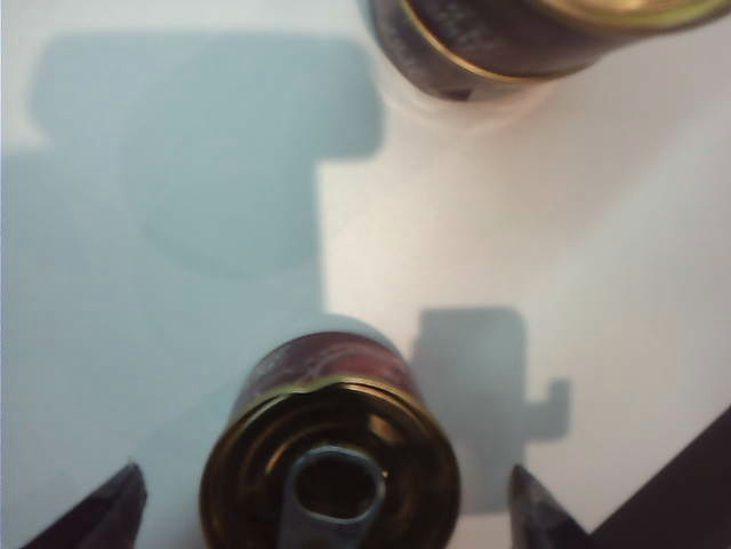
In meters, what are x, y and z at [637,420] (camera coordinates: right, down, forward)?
(0.078, 0.043, 0.155)

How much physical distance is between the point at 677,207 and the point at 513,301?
0.171 feet

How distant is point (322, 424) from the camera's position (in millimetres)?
106

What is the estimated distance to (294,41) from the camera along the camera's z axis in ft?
0.41

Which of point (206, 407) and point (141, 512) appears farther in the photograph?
point (206, 407)

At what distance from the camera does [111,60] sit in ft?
0.40

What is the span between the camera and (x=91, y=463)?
140 millimetres

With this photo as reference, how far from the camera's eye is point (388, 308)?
141mm

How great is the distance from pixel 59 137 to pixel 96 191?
1.5cm

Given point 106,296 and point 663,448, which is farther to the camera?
point 663,448

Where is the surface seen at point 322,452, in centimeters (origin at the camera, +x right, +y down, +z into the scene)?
(-1.1, 3.6, 10.7)

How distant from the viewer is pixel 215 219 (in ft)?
0.43

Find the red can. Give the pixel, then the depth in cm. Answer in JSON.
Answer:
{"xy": [330, 456], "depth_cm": 10.7}

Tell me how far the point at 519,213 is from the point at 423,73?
0.05m

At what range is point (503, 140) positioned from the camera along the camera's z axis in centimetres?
13.6

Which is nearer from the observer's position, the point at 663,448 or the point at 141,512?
the point at 141,512

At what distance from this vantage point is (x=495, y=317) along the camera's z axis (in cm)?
14.4

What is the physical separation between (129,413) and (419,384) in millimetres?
78
